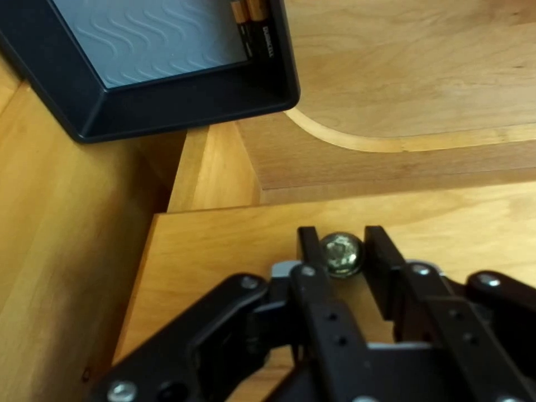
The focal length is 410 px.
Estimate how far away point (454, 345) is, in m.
0.087
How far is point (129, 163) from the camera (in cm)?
36.8
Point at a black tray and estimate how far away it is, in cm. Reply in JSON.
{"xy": [184, 106], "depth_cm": 29.4}
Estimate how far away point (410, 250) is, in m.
0.179
